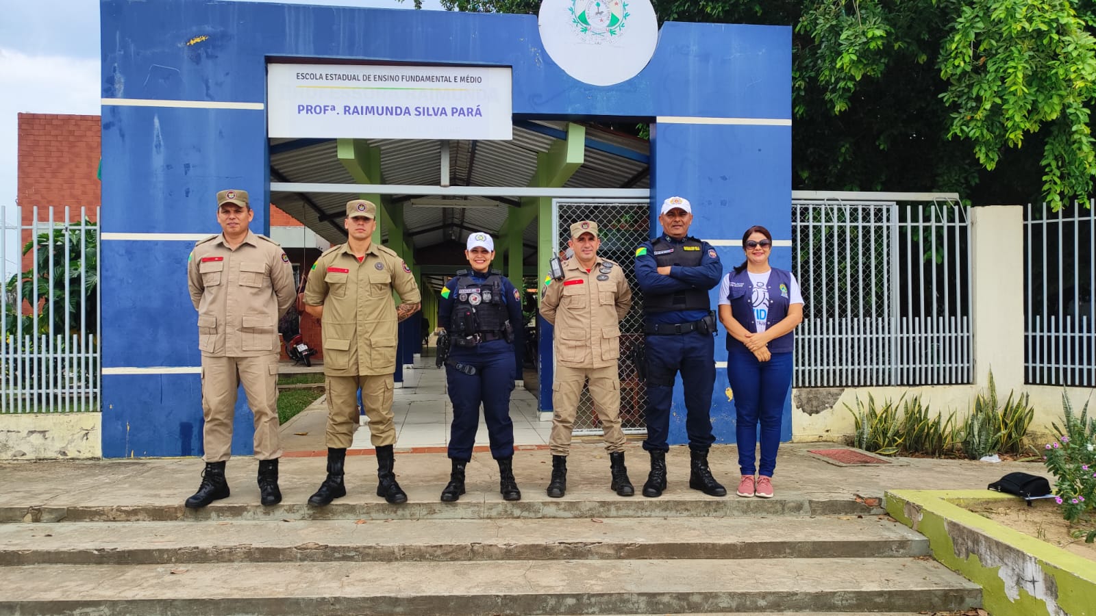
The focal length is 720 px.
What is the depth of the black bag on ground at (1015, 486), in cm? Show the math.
Endpoints: (992, 482), (1048, 494)
Real size ≈ 35.9 cm
Size in pixels = √((1048 - 992)² + (494 - 482)²) = 57 px
Depth = focal length · real size / size in pixels = 720 · 35.9 / 57 = 453.5 cm
